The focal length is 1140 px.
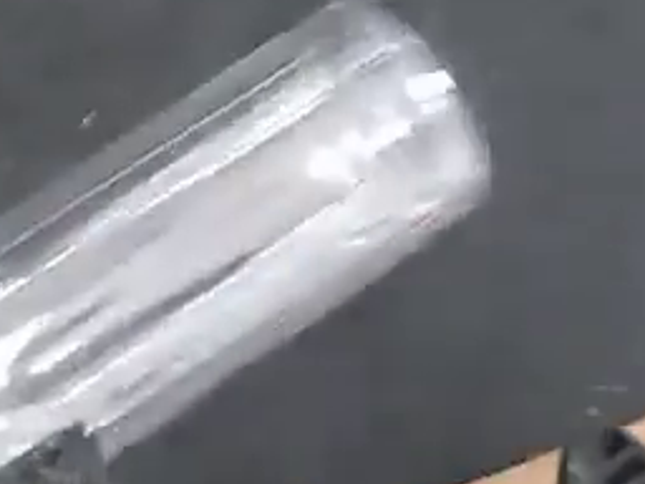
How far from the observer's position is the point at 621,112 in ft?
0.750

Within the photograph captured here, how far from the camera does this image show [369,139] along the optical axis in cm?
20.6

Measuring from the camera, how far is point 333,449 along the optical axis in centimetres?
21.9

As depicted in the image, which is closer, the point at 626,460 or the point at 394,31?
the point at 626,460

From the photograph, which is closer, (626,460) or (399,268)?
(626,460)

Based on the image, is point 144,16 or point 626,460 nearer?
point 626,460

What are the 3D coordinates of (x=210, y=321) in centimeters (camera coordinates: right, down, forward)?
(-2.0, 1.4, 19.9)

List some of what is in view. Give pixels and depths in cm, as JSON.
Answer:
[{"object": "capless bottle", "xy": [172, 250], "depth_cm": 19.4}]

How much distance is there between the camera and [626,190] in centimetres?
23.3

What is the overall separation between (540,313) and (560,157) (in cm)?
3.1

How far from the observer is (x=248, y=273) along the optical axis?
200 millimetres

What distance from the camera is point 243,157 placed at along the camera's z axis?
19.7 centimetres

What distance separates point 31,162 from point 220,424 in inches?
2.36

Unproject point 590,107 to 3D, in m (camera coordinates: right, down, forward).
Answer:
(0.051, -0.025, 0.226)

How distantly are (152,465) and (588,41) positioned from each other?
11.3 cm

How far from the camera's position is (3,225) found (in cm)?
18.5

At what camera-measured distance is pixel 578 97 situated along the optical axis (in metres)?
0.224

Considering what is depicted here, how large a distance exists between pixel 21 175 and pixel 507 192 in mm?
92
